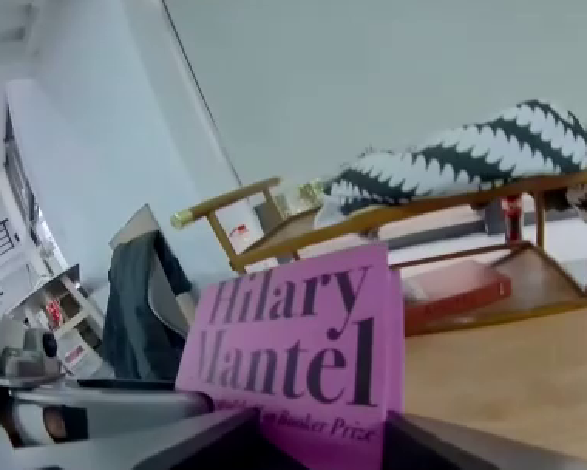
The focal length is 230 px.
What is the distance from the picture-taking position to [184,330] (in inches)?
23.65

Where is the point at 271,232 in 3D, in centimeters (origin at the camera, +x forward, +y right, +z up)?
(60.0, -5.7, 0.7)

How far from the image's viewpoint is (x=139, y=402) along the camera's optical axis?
81mm

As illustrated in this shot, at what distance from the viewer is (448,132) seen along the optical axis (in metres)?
0.247

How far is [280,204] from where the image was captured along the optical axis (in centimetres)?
112.0

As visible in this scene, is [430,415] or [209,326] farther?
[430,415]

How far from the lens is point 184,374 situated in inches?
4.83

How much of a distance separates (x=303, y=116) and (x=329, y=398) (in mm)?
859

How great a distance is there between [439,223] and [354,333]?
2.920 ft

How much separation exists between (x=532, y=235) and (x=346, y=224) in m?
0.730

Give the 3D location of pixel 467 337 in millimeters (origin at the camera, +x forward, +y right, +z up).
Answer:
(277, 271, -147)

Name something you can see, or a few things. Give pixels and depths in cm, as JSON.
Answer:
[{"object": "black-and-white zigzag cushion", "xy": [473, 147], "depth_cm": 21.6}]

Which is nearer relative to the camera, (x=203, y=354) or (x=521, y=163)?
(x=203, y=354)

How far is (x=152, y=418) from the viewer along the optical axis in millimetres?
80

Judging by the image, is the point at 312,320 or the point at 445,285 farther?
the point at 445,285

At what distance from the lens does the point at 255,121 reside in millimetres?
876

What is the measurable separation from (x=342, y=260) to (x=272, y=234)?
494mm

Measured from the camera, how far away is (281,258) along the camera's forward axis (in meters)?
1.053
